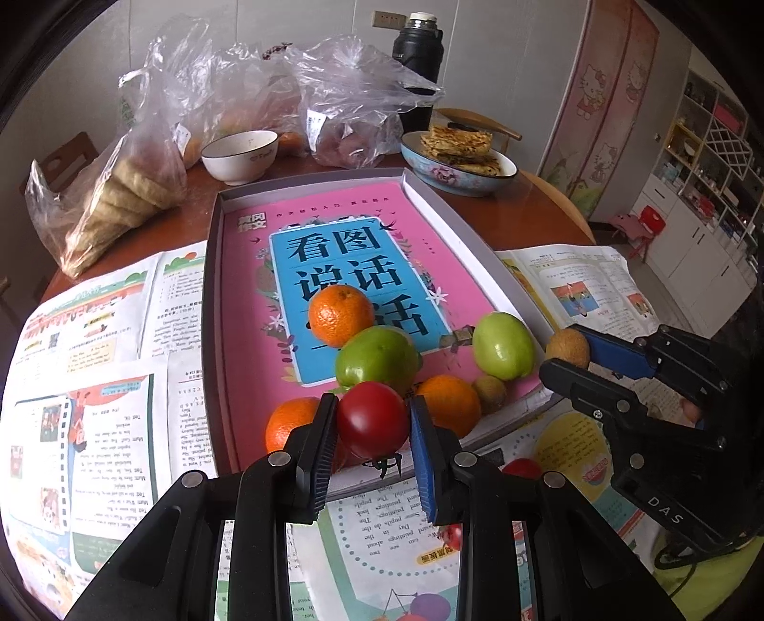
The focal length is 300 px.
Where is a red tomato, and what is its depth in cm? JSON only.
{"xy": [373, 418], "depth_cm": 10.4}
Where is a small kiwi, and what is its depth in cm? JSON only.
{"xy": [489, 392], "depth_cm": 16.5}
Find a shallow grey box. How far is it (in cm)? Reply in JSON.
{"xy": [212, 286], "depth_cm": 20.0}
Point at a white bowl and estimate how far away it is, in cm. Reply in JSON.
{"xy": [240, 155], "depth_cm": 29.6}
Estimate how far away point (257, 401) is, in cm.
16.8
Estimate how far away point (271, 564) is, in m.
0.042
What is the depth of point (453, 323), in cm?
22.1
